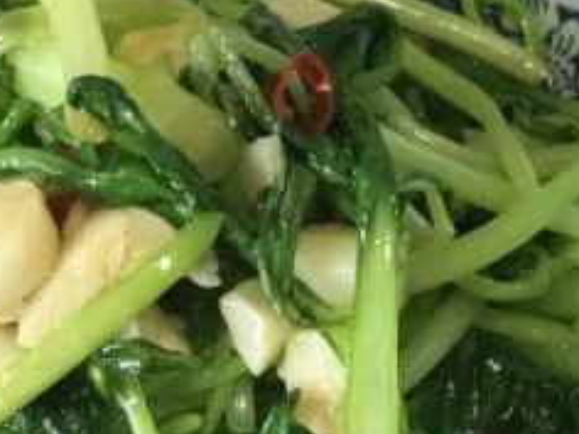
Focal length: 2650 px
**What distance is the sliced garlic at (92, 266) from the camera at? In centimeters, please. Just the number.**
36

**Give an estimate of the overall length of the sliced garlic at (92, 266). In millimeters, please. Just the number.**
25

